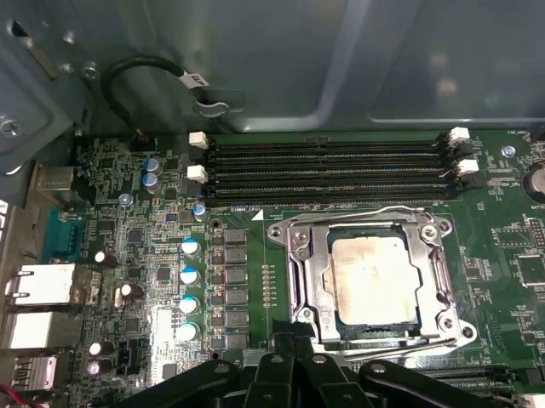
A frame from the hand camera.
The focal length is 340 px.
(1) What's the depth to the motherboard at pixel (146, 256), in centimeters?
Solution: 17.8 centimeters.
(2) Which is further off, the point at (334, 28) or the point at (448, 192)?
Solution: The point at (448, 192).
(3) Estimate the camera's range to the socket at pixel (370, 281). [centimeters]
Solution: 17.0 centimeters.
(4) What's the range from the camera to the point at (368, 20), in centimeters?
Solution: 13.7 centimeters.
